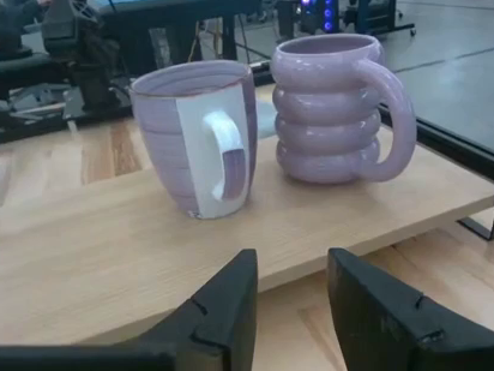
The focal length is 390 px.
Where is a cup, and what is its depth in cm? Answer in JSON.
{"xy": [193, 99], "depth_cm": 23.7}
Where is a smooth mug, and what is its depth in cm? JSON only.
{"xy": [333, 79], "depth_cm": 27.0}
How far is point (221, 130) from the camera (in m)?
0.235
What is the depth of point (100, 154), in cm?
54.6
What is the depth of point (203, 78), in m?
0.302
